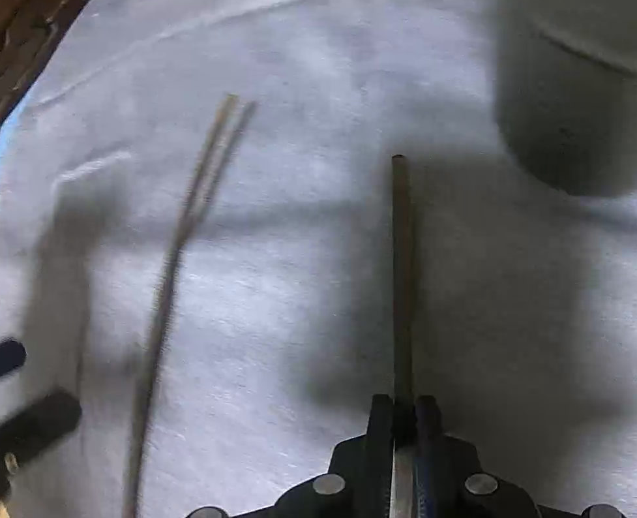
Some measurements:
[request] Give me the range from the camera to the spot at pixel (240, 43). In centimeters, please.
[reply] Approximately 21.3 centimeters
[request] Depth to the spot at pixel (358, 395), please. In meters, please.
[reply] Approximately 0.129 meters
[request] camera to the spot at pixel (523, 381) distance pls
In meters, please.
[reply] Approximately 0.111 meters
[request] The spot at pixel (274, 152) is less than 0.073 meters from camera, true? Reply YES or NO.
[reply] NO
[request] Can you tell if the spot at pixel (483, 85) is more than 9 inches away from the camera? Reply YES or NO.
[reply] NO
